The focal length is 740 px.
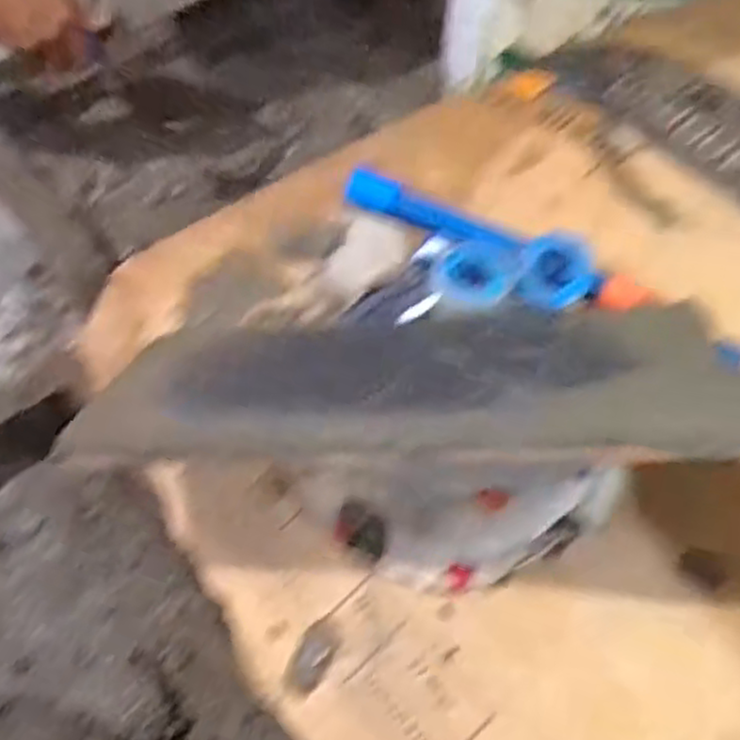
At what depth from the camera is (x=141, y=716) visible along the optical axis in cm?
60.1

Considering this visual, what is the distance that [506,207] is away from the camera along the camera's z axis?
0.495 metres

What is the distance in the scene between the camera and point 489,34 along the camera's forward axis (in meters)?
0.748

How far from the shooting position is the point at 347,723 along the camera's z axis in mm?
345

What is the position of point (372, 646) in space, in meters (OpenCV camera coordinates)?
(0.001, 0.134, 0.358)

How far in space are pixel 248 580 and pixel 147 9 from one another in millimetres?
687

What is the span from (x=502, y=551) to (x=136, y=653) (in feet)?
1.361

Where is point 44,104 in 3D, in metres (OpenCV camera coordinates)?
(-0.379, -0.310, 0.860)

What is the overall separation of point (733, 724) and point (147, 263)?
0.403 m

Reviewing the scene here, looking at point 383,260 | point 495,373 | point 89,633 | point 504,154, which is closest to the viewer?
point 495,373

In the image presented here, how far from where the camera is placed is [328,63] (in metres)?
0.893

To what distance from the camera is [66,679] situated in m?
0.638

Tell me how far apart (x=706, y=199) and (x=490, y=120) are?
0.161 metres

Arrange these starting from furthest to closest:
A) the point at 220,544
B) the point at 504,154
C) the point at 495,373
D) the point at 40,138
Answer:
the point at 40,138, the point at 504,154, the point at 220,544, the point at 495,373

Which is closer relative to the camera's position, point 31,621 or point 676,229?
point 676,229

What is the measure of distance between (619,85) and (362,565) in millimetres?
403

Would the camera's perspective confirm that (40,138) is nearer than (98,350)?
No

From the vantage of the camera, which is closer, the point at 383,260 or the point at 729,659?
the point at 729,659

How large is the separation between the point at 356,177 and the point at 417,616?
0.274 metres

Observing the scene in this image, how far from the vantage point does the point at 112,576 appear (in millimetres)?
683

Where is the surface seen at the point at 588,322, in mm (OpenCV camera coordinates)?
(113, -25, 382)

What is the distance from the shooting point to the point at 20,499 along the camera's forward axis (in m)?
0.722

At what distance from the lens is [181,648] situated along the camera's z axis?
663 millimetres
